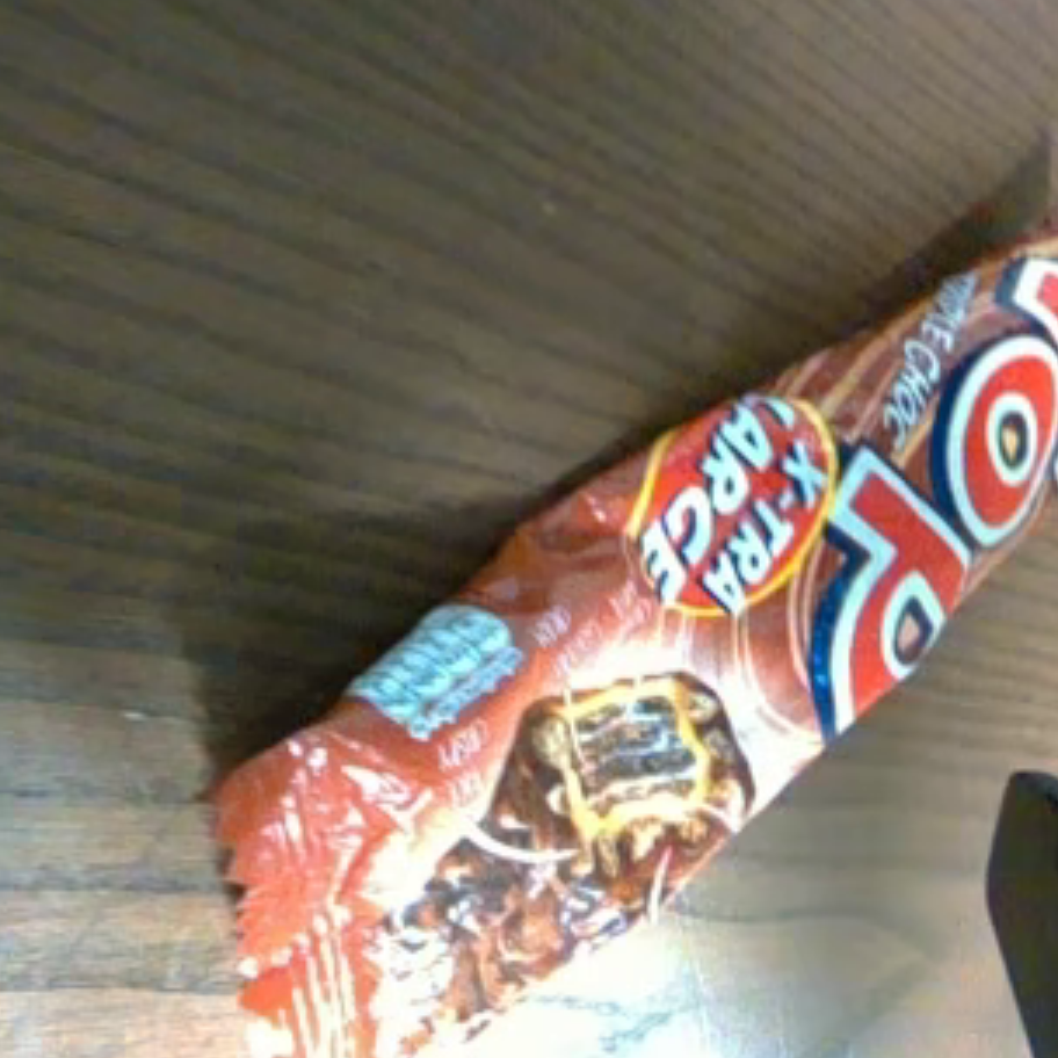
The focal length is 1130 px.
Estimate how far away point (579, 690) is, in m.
0.122
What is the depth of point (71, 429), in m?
0.098
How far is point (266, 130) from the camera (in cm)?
10.4
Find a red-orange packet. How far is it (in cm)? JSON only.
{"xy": [694, 617], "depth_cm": 13.8}
